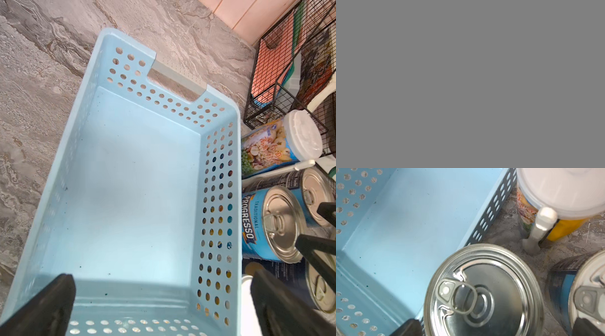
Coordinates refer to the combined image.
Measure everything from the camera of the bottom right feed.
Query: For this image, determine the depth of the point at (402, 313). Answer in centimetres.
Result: 26.3
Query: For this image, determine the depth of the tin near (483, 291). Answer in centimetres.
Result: 11.5
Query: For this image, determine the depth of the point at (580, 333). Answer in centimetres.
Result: 8.4
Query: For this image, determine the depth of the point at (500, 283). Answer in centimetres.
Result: 11.3
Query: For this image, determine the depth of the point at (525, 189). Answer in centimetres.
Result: 9.1
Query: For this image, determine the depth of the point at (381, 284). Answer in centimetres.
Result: 28.0
